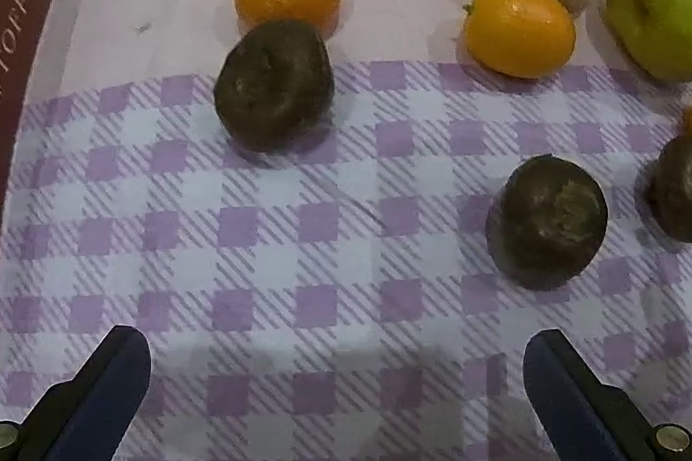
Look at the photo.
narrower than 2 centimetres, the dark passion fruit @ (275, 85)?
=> no
